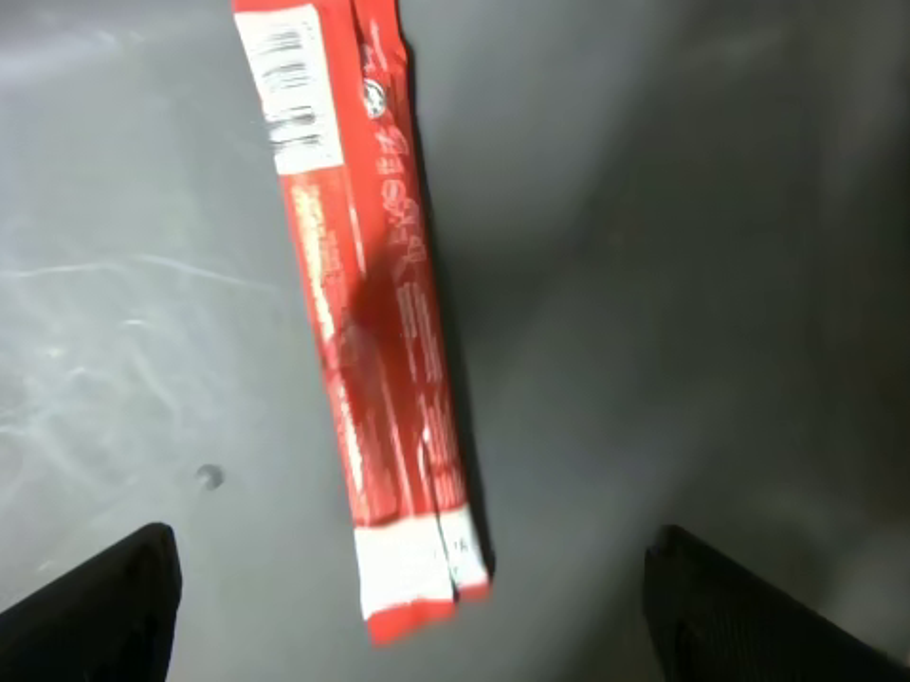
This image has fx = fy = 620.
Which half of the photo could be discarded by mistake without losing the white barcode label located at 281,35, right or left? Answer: right
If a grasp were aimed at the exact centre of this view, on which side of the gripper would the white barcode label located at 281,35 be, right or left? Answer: left
